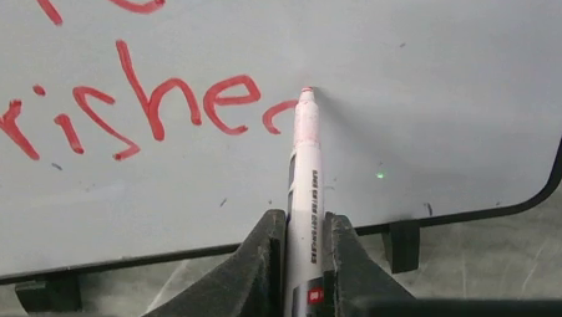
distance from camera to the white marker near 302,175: 0.150 m
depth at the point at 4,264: 0.236 m
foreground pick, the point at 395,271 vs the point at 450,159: The point at 450,159
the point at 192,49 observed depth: 0.176 m
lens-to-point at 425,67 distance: 0.185 m
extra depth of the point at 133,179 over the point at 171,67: 0.031 m
